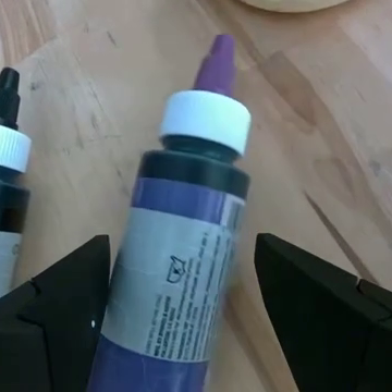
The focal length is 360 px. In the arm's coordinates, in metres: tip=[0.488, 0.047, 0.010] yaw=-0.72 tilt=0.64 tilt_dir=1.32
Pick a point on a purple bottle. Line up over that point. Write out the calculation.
Purple bottle: at (176, 256)
Spot straight below the gripper: (190, 254)
Offset right in the image ≈ 0.001 m
Offset up in the image ≈ -0.001 m
Image right, in the arm's axes = (cos(yaw), sin(yaw)) = (cos(-0.72), sin(-0.72)) = (0.752, -0.659)
Image up, in the arm's axes = (-sin(yaw), cos(yaw)) = (0.659, 0.752)
Move = offset right · image right + offset up · image up = 0.001 · (0.752, -0.659) + (-0.001) · (0.659, 0.752) = (0.000, -0.001) m
Goal = tip + move = (0.488, 0.047) + (0.000, -0.001) = (0.488, 0.046) m
Distance to move = √(0.000² + (-0.001)²) = 0.001 m
Lined up before the move (within 0.02 m)? 0.001 < 0.02, so yes
